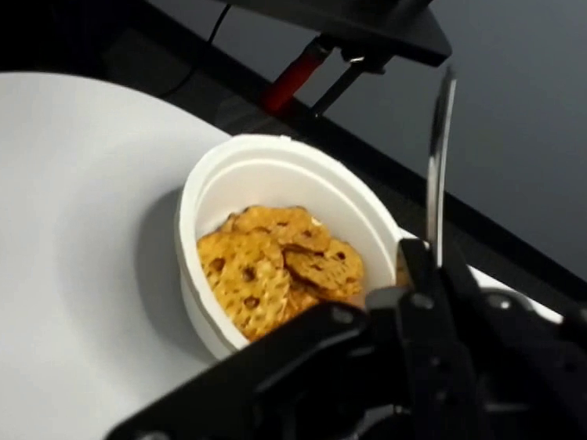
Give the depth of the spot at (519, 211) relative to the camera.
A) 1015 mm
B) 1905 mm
B) 1905 mm
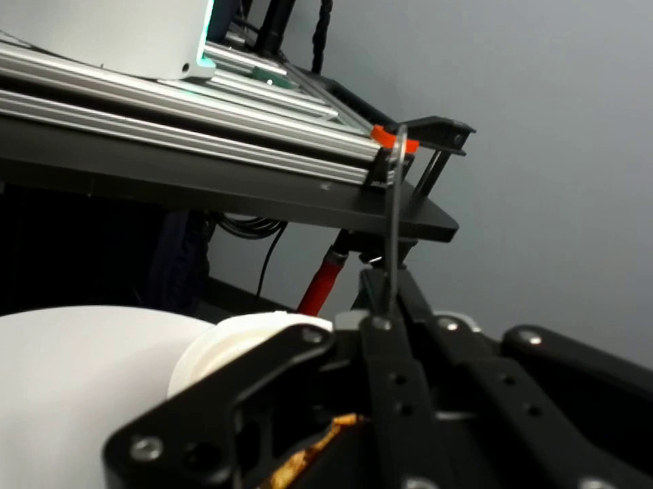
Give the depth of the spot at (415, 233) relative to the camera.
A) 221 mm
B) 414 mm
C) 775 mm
B) 414 mm
